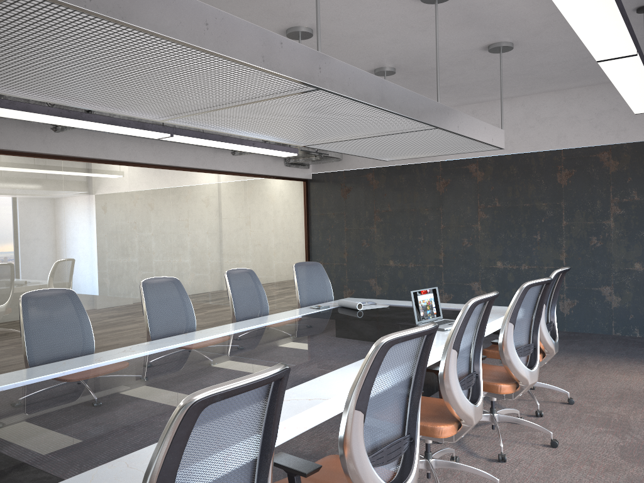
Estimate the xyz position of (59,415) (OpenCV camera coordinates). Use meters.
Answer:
(-1.15, 0.76, 2.44)

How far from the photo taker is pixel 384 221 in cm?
937

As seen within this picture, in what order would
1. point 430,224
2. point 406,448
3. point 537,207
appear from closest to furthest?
point 406,448 → point 537,207 → point 430,224

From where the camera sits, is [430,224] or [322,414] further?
[430,224]

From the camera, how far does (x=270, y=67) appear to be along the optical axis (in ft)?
8.79

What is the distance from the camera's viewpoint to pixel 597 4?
2.37m

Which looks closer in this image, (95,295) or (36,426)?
(36,426)

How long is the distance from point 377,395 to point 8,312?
5150mm

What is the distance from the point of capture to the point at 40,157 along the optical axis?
616cm

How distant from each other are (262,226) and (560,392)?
5495 mm

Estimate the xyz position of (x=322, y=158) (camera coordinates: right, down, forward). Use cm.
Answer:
(2, -136, 912)

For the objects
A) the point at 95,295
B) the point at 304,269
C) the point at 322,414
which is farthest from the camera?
the point at 95,295

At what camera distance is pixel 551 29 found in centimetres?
528

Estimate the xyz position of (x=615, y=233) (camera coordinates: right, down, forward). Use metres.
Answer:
(3.89, -0.11, 7.40)

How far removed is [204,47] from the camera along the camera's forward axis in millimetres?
2328

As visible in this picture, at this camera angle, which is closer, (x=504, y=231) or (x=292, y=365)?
(x=292, y=365)

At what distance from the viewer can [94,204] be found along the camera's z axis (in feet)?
22.1

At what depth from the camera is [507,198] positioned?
8.19 m

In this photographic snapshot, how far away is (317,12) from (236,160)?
569 centimetres

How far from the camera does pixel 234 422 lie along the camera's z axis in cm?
157

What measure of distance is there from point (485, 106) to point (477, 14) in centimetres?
365

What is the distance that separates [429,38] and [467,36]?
367mm

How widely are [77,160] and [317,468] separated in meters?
5.57
